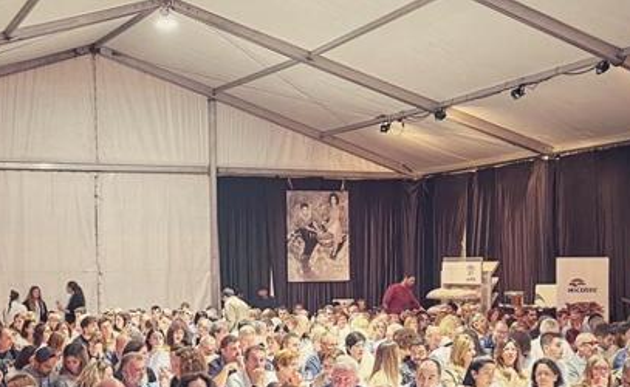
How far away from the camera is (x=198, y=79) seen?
20575 millimetres

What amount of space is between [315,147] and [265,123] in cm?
122

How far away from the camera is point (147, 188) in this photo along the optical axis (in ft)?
67.9

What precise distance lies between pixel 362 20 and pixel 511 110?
12.1ft

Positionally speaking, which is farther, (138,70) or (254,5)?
(138,70)

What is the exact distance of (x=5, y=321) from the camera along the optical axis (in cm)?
1915

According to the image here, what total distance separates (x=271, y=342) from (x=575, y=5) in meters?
5.16

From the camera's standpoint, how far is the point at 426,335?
12145 millimetres

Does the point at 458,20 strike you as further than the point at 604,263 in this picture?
No

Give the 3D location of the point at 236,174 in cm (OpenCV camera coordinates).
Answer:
(-163, -38, 2154)

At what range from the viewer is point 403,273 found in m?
23.1

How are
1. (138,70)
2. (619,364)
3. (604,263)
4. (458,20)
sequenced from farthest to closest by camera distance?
(138,70) > (604,263) > (458,20) > (619,364)

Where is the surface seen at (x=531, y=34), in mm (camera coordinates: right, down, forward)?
(2703, -1963, 13437)

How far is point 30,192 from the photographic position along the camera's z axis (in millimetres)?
19847

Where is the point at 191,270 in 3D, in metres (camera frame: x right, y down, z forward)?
(-2.52, 1.56, 21.07)

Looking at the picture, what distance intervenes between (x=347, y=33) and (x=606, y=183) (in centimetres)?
542

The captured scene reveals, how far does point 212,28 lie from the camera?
16663mm

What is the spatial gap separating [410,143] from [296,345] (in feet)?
35.1

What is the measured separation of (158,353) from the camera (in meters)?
11.0

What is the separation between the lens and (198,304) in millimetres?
21163

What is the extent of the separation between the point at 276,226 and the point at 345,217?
174 centimetres

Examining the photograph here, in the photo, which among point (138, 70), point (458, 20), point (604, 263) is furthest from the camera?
point (138, 70)

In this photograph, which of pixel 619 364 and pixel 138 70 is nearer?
pixel 619 364
